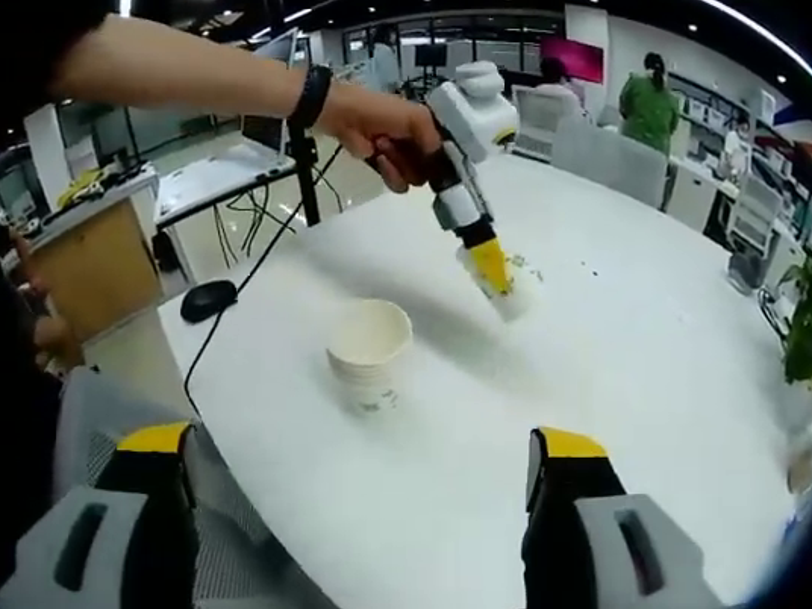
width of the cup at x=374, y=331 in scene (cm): 5.7
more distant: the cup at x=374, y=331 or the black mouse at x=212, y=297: black mouse
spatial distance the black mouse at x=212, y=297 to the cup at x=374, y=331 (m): 0.304
